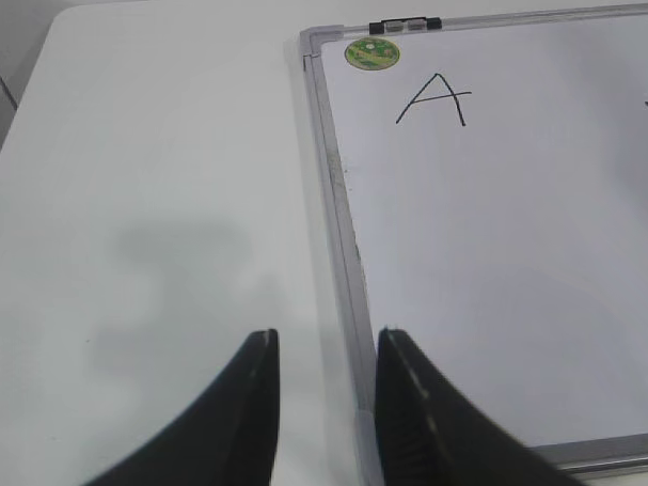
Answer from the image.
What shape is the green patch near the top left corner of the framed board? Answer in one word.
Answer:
Oval
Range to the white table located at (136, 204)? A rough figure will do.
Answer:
42cm
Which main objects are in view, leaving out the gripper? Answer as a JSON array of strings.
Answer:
["white table", "whiteboard", "black marker", "green sticker or magnet"]
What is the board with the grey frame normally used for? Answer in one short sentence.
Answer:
It is used for writing or drawing things that can be wiped off.
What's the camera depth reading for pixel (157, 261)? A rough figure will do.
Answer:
38cm
